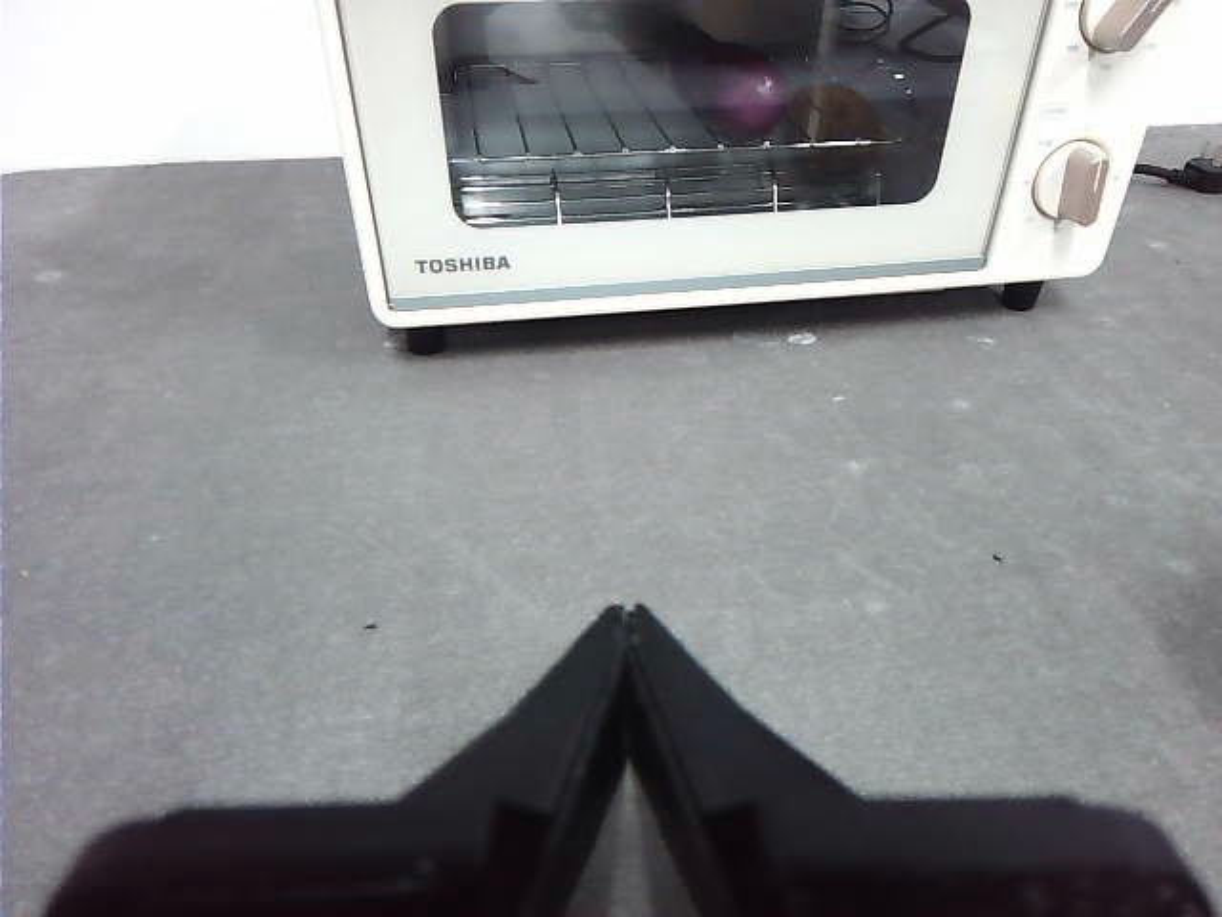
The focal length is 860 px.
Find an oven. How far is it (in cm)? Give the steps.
Pixel: (558, 157)
Endpoints: (346, 164), (1131, 164)
Span in the image = 1131 - 346 = 785 px
Physical span ~ 35.5 cm
Depth = focal length * physical span / span in the image = 860 * 35.5 / 785 = 38.9 cm
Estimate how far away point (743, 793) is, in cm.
7.9
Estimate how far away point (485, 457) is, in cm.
36.2
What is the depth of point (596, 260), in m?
0.401
